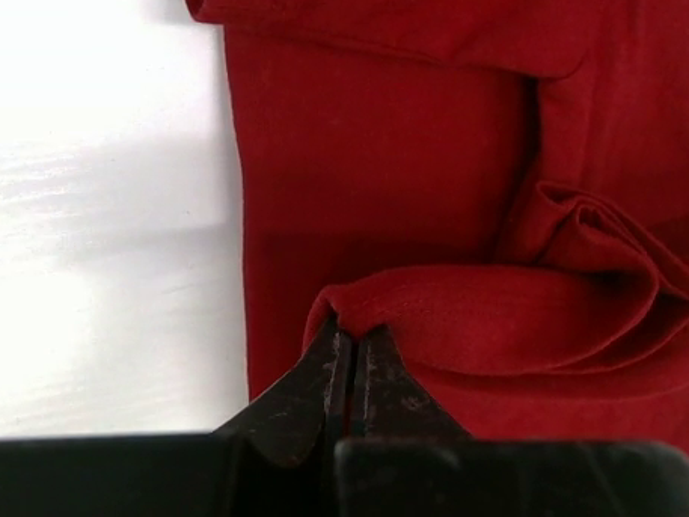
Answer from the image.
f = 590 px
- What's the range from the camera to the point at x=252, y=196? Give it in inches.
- 7.0 inches
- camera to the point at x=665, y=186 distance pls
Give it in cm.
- 22.3 centimeters
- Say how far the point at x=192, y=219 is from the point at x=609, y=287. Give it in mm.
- 133 millimeters
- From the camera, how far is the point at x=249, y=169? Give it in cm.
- 17.6 centimeters
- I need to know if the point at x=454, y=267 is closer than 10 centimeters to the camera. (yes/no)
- No
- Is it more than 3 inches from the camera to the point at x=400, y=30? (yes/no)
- Yes
